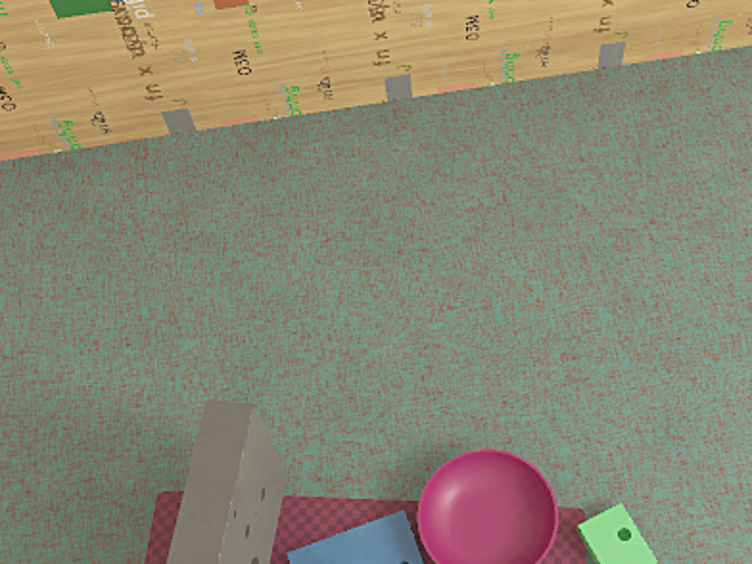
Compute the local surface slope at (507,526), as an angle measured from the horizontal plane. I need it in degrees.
0 degrees

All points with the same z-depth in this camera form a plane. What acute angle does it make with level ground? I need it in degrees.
30 degrees

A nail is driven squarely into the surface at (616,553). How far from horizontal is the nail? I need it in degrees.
90 degrees

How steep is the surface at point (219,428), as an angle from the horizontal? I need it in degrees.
0 degrees

